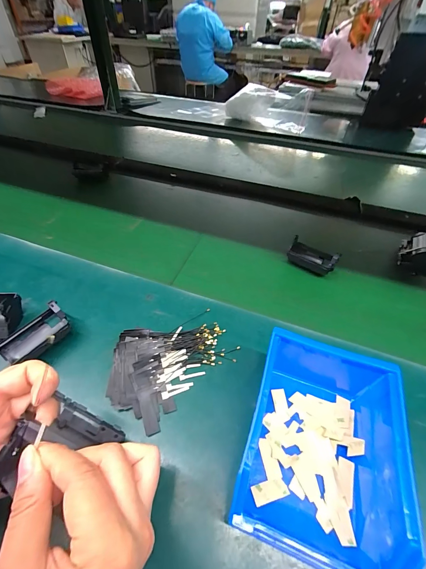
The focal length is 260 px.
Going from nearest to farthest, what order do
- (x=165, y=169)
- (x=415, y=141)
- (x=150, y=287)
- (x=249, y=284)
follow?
(x=150, y=287) < (x=249, y=284) < (x=165, y=169) < (x=415, y=141)

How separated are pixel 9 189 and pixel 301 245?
61.3cm

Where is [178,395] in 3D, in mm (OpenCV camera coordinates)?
(-36, 112, 285)

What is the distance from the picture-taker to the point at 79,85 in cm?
101.0

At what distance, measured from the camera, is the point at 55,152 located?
0.679 m

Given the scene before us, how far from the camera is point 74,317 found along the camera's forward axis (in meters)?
0.340

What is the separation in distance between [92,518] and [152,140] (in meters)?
0.858

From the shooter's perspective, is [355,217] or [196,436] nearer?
[196,436]

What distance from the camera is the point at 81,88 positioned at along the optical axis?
1005mm

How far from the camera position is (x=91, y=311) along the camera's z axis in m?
0.347

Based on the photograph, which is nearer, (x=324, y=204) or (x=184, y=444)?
(x=184, y=444)

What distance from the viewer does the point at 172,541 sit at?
225 mm

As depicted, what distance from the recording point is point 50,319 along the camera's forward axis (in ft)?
1.087

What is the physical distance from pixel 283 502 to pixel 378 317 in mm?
257

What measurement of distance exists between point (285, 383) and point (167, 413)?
123 mm

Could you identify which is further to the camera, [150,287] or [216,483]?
[150,287]

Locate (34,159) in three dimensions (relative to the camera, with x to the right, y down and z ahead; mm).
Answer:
(-494, -347, 687)

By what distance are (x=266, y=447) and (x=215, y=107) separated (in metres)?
1.153

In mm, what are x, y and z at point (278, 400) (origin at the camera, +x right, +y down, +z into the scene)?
(65, 113, 278)

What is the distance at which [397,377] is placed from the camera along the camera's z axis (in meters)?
0.229

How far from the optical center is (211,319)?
0.338m

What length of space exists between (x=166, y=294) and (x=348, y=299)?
10.30 inches

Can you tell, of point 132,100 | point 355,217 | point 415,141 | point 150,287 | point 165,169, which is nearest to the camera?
point 150,287
